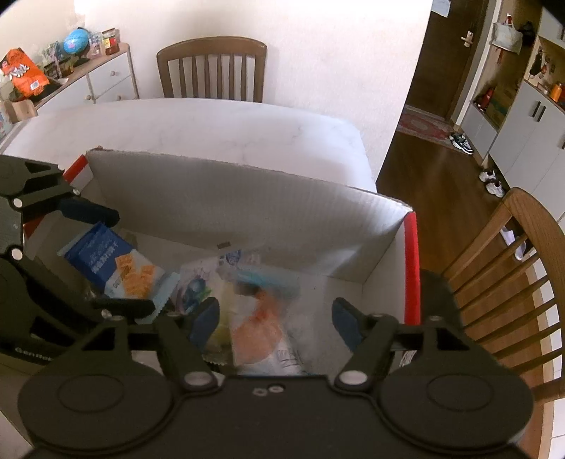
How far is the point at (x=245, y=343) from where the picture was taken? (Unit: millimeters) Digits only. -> 130
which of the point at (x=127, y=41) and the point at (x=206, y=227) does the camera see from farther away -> point at (x=127, y=41)
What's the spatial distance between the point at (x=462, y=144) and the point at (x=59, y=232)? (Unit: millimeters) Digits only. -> 2738
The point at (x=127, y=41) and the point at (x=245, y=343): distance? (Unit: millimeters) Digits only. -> 1418
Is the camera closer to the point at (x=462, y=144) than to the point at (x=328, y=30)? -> no
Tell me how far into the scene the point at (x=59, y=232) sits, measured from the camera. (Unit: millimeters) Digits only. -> 172
